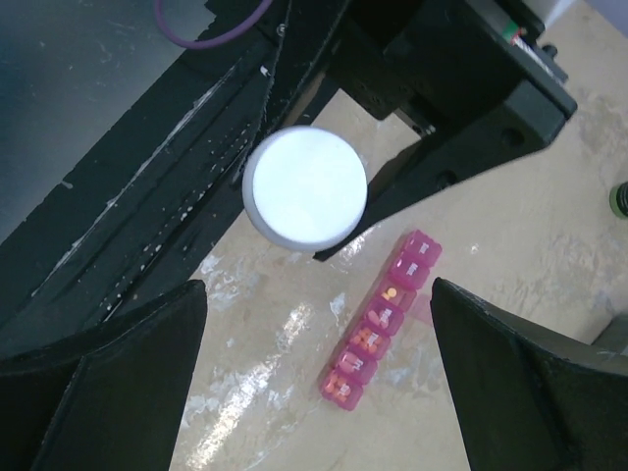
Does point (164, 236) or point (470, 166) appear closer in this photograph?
point (470, 166)

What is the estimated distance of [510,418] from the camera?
0.280ft

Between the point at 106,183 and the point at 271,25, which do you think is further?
the point at 271,25

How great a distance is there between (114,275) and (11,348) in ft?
0.347

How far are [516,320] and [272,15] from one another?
0.437 m

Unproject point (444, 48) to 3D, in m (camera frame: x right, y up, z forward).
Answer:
(0.042, 0.067, 0.132)

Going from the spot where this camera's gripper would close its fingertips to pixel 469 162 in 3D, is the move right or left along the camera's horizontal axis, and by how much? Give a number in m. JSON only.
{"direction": "right", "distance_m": 0.057}

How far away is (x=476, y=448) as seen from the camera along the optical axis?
0.105 m

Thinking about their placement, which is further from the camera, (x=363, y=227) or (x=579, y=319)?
(x=579, y=319)

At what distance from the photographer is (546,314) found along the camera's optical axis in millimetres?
465

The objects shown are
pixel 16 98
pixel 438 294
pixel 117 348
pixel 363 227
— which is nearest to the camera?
pixel 117 348

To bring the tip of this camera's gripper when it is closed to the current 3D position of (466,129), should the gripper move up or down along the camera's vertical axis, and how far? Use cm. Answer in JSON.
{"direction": "up", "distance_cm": 5.7}

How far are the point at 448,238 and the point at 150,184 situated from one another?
0.330 metres

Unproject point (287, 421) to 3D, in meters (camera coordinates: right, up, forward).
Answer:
(-0.035, -0.183, 0.391)

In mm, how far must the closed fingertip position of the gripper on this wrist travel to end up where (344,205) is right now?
36

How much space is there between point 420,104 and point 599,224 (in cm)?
44.9

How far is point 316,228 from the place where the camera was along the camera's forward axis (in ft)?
0.429

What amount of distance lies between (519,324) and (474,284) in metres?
0.377

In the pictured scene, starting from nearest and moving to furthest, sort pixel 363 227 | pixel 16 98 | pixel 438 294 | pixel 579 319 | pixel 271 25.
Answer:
pixel 438 294 < pixel 363 227 < pixel 16 98 < pixel 271 25 < pixel 579 319

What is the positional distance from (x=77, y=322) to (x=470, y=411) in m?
0.370

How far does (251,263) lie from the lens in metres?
0.401

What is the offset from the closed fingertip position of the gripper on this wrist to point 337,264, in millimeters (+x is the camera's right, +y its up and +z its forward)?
(18, -7, 269)

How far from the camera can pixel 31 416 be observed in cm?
6.0

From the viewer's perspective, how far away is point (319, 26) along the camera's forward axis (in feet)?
0.445

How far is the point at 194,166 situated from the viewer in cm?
39.5

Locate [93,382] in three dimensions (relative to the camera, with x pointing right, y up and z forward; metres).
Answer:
(-0.046, -0.028, 0.076)

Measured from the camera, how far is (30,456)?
0.064m
